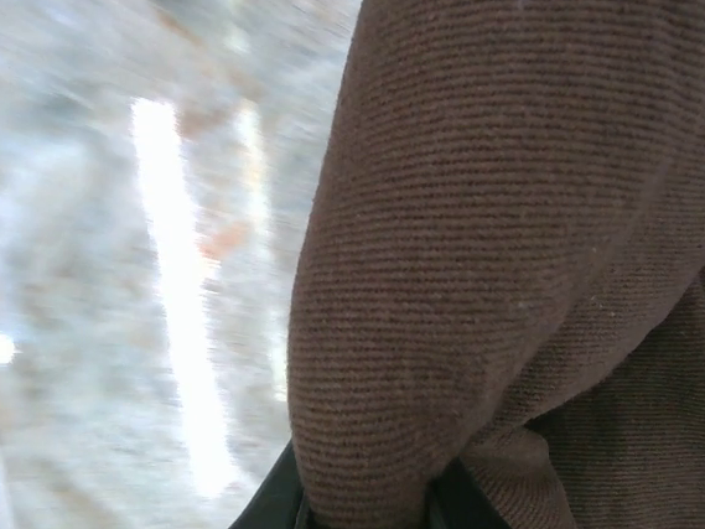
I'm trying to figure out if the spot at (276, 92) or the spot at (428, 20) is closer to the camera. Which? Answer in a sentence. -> Pretty sure it's the spot at (428, 20).
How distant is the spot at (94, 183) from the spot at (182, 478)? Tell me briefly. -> roughly 10.9 cm
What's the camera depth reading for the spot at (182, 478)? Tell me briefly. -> Close to 17.6 cm.
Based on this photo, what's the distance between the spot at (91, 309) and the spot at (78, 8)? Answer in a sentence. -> That's roughly 9.9 cm.
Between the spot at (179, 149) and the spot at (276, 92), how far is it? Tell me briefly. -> approx 3.7 cm
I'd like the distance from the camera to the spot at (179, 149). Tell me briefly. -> Somewhere near 15.9 cm.
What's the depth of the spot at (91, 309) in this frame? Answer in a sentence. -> I'd estimate 17.0 cm.
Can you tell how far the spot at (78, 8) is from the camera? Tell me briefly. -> Approximately 15.5 cm.
